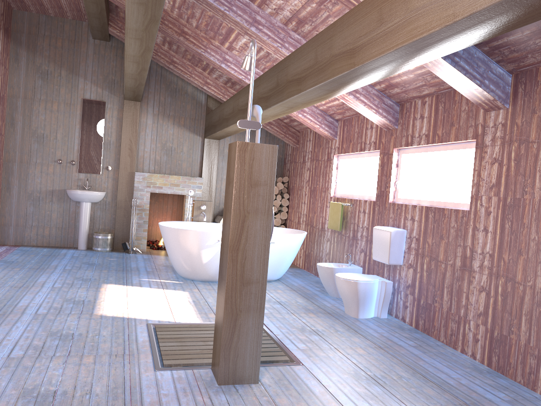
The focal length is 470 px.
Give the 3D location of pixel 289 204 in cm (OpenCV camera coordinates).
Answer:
(33, 3, 820)

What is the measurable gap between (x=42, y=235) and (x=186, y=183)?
7.92ft

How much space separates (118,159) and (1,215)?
1.96 m

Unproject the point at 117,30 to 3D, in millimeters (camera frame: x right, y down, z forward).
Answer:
(-2298, -2583, 7014)

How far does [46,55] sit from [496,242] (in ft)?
22.9

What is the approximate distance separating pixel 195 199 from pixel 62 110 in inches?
99.7

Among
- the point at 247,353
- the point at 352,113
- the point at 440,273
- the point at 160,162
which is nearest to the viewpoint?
the point at 247,353

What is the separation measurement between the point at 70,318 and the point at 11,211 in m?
4.27

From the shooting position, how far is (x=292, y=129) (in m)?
7.88

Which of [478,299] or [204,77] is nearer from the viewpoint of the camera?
[478,299]

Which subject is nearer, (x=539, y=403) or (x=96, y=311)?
(x=539, y=403)

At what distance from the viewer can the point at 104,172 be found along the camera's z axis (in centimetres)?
771

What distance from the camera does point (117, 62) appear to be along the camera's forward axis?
768 cm

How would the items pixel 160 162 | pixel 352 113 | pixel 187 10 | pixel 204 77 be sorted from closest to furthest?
pixel 187 10, pixel 352 113, pixel 204 77, pixel 160 162

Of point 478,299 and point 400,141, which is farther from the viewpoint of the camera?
point 400,141

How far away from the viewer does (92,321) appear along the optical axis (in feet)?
12.7

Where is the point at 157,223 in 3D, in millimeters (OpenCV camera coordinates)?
(-2215, 408, 9157)

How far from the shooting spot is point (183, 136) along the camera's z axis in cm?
806

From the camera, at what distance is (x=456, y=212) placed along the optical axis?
158 inches

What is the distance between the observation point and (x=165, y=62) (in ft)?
23.7

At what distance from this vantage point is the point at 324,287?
603 cm

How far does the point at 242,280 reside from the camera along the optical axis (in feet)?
9.31

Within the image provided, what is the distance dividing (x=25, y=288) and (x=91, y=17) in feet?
12.7
